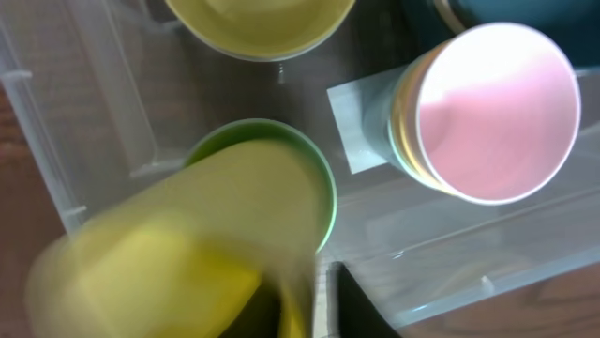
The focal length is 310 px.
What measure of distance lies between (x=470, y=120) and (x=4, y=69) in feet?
1.093

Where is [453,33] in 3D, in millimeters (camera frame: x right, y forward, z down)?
(84, 169, -76)

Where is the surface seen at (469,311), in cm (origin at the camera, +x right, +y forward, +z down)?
(15.6, 28.3, 13.2)

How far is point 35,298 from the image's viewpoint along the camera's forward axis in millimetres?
248

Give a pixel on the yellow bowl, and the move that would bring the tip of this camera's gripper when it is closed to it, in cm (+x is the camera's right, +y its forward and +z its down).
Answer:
[253,23], offset (-3.3, 11.2, -13.4)

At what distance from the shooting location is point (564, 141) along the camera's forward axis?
0.445 ft

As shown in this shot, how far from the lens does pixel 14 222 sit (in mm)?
239

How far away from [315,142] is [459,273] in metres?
0.180

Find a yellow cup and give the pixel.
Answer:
[178, 253]

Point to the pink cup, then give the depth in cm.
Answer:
[496,112], 17.1 cm

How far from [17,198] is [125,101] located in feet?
0.377

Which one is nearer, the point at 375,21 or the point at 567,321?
the point at 375,21

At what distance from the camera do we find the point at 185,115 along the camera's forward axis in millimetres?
239

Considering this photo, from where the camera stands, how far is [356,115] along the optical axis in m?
0.246

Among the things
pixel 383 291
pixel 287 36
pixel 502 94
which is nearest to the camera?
pixel 502 94

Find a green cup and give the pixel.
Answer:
[324,183]

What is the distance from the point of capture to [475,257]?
27.5 cm

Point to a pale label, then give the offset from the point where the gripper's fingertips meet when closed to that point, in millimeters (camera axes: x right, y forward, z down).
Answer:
(352, 122), offset (41, 152, -72)

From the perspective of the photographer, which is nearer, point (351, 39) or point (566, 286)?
point (351, 39)

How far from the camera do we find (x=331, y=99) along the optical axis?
24.4 cm

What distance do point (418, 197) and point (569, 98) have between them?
141 millimetres

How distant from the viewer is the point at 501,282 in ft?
0.922
